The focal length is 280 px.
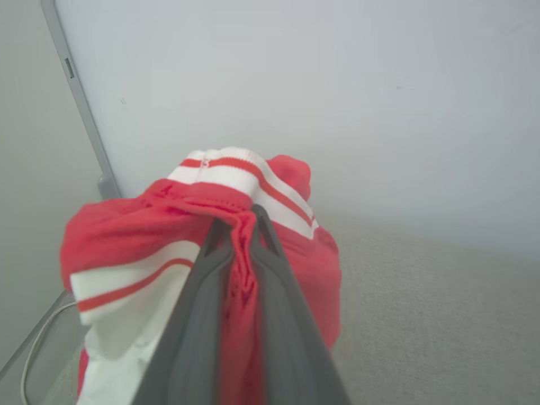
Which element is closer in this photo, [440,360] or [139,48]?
[440,360]

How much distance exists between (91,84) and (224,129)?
0.310m

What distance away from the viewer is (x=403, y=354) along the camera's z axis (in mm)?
276

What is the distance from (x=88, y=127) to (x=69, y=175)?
0.383ft

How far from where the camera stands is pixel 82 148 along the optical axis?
23.06 inches

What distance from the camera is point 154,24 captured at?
44.2cm

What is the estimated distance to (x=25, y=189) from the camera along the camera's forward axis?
476mm

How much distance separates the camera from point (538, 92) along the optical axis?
380 millimetres

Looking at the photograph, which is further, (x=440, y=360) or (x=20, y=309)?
(x=20, y=309)

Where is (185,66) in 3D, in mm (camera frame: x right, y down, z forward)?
(-151, -245, 474)

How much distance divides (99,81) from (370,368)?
2.185 feet

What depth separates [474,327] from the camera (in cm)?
30.3

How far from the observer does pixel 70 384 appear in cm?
25.0

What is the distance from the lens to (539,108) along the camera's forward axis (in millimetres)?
391

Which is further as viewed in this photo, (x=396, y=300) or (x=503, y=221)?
(x=503, y=221)

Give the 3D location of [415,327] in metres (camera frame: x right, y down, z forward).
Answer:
(0.152, 0.132, 0.300)

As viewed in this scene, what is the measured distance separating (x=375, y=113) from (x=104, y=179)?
63.8 centimetres

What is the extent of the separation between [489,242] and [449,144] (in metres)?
0.228

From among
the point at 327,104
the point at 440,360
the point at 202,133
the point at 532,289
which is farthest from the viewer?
the point at 202,133

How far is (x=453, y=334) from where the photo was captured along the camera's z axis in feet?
0.971

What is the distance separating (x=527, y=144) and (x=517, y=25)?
175mm

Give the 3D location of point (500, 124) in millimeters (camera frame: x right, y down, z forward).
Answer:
(341, -116, 415)

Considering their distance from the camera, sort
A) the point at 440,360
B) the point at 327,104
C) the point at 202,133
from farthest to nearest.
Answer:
the point at 202,133 > the point at 327,104 > the point at 440,360
